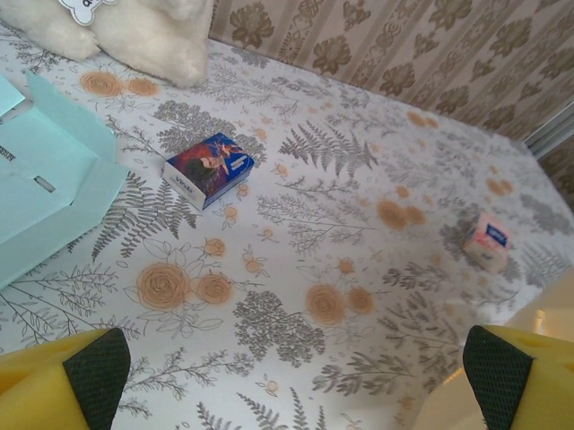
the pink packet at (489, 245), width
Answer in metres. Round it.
Somewhere near 0.06 m.
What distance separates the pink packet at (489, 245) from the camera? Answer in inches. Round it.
I'd estimate 18 in.
